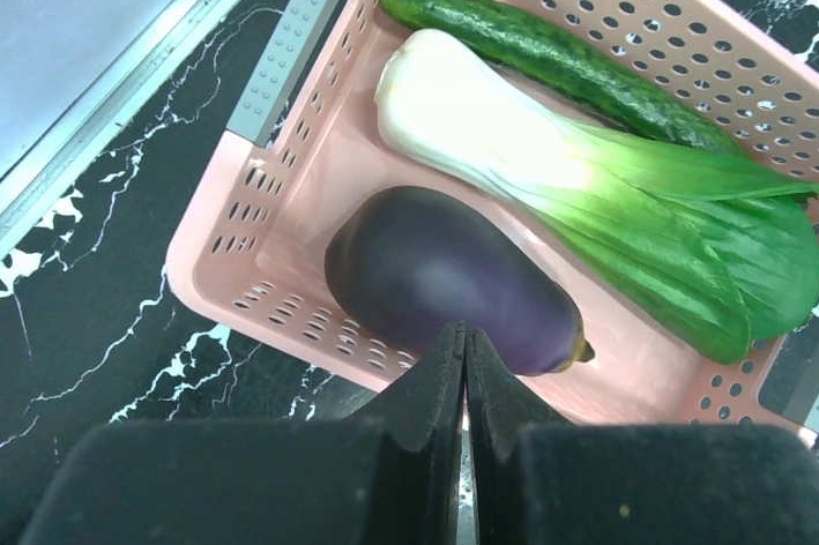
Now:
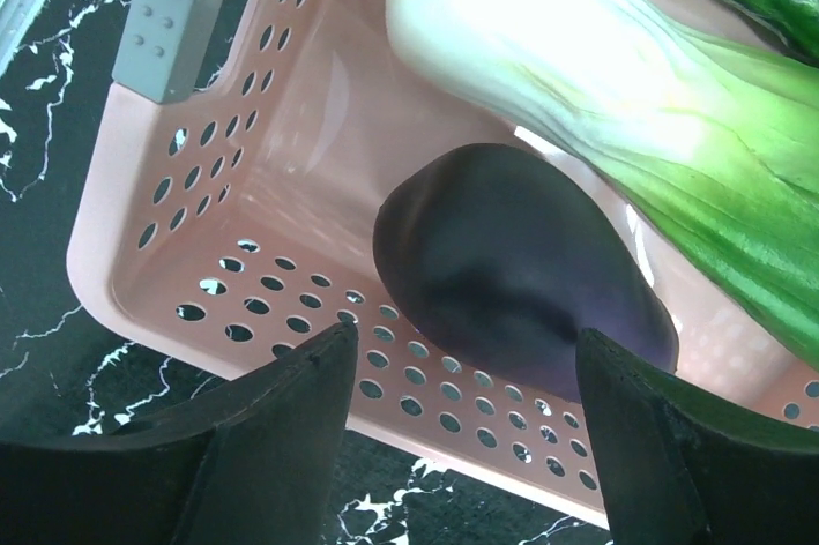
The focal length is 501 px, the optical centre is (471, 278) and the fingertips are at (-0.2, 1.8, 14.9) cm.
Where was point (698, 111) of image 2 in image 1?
[580, 156]
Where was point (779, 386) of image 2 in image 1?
[693, 387]
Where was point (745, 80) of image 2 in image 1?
[605, 139]
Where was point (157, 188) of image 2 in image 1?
[233, 206]
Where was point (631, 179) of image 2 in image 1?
[547, 207]
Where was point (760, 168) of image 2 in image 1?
[624, 184]
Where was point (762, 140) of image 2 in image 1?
[622, 169]
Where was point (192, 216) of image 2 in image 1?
[236, 248]
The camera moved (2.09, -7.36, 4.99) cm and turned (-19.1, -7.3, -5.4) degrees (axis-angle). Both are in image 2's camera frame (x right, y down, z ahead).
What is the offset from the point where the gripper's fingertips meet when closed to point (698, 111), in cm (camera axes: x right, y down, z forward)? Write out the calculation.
Same point in image 1: (580, 156)
Lens distortion: small
Without the rotation = (580, 156) rotated by (19.1, 7.3, 5.4) degrees = (695, -38)
Parallax in y = -38 - 111 = -149 px
Pixels from centre = -38 - 278 = -316 px
Depth = (focal length · move down - pixels from centre · move ahead) / parallax = (501 · (-7.36) - (-316) · 4.99) / (-149) = (-3687.36 - (-1576.84)) / (-149) = -2110.52 / (-149) = 14.2 cm
Right of the camera = (x - centre x) · depth / focal length = (698 - 471) · 14.2 / 501 = 6.4 cm
Down from the camera = (y - centre y) · depth / focal length = (111 - 278) · 14.2 / 501 = -4.7 cm
Offset = (right, down, depth) - fingertips = (6.4, -4.7, 14.2) - (-0.2, 1.8, 14.9) = (6.6, -6.5, -0.7) cm
If I closed now, would that point be between the fingertips? no
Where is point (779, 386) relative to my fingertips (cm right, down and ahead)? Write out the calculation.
Same point in image 1: (693, 387)
Lens distortion: small
Without the rotation = (693, 387) rotated by (19.1, 7.3, 5.4) degrees = (764, 244)
Parallax in y = 244 - 386 = -142 px
Pixels from centre = 244 - 278 = -34 px
Depth = (focal length · move down - pixels from centre · move ahead) / parallax = (501 · (-7.36) - (-34) · 4.99) / (-142) = (-3687.36 - (-169.66)) / (-142) = -3517.7 / (-142) = 24.8 cm
Right of the camera ≈ 15.4 cm
Down from the camera ≈ 5.4 cm
Offset = (right, down, depth) - fingertips = (15.4, 5.4, 24.8) - (-0.2, 1.8, 14.9) = (15.6, 3.6, 9.9) cm
If I closed now, would that point be between the fingertips? no
